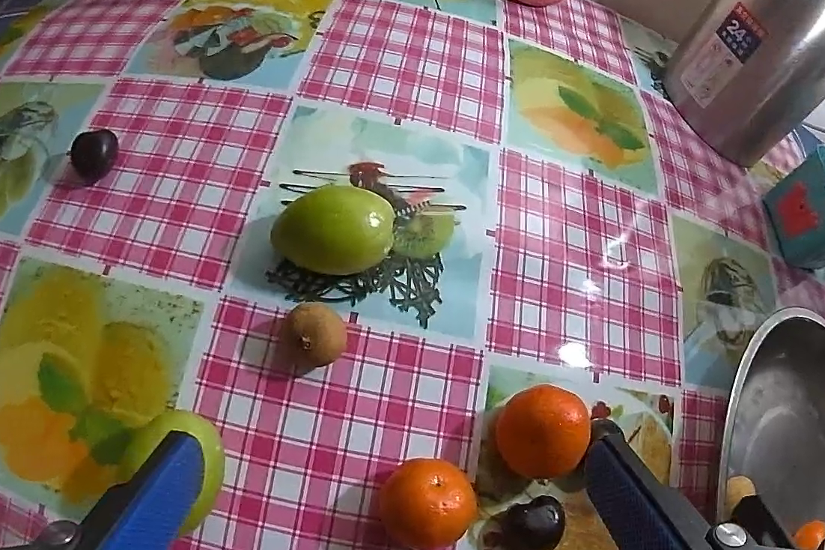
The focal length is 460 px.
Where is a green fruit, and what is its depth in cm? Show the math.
Location: (335, 230)
Endpoints: (274, 223), (392, 236)
Size in pixels = √((392 − 274)² + (236 − 223)²) = 119 px
Physical size ≈ 5.1 cm
Depth = focal length × physical size / size in pixels = 460 × 5.1 / 119 = 19.7 cm
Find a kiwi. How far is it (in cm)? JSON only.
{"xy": [426, 234], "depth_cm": 22.4}
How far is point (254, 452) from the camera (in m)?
0.176
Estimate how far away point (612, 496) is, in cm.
9.1
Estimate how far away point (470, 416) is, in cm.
19.6
